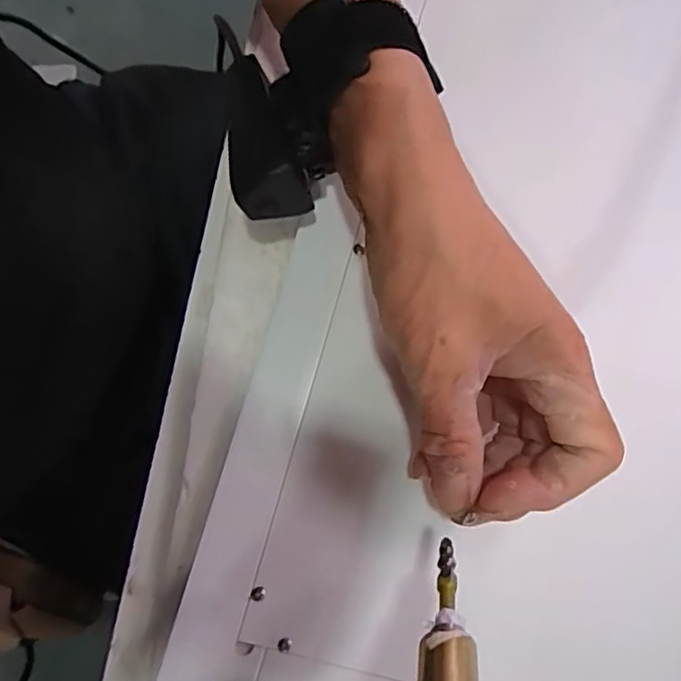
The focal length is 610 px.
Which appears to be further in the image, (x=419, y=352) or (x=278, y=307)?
(x=278, y=307)

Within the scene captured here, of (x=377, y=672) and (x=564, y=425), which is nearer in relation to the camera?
(x=564, y=425)

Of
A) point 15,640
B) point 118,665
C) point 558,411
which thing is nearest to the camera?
point 558,411

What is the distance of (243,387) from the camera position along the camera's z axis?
30.4 centimetres

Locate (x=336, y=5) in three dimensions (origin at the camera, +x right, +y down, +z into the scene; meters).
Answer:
(0.000, -0.126, 0.238)

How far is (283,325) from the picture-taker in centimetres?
30.8

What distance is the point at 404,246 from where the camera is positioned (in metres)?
0.216

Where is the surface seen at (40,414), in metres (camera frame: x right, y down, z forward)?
(-0.183, 0.048, 0.401)

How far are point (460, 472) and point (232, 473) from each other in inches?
4.52

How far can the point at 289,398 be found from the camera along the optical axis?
292mm

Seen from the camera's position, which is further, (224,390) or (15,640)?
(15,640)

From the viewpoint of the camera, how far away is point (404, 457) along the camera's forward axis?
0.907 ft

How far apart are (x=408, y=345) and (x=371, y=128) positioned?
8.1 cm

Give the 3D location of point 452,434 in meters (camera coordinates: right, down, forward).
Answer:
(0.042, 0.035, 0.220)

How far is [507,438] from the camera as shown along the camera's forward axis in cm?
25.2

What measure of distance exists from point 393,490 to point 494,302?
0.109m

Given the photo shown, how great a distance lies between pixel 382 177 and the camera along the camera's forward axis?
0.222 metres

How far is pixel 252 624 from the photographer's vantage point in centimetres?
26.7

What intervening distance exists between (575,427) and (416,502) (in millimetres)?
92

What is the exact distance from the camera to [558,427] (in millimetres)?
214

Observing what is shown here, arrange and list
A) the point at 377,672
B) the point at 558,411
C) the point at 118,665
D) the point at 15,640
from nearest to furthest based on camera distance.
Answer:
the point at 558,411 → the point at 377,672 → the point at 118,665 → the point at 15,640

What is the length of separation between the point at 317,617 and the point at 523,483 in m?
0.117

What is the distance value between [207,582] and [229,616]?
0.018 metres
